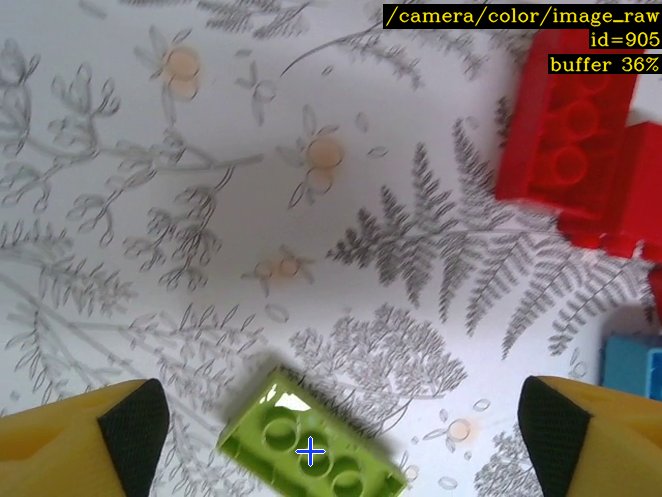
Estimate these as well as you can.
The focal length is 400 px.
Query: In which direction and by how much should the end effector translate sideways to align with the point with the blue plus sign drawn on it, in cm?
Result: left by 1.1
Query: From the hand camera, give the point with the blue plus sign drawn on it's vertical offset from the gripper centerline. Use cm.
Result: down by 5.9
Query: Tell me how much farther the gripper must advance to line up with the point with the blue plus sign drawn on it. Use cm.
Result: 3.0
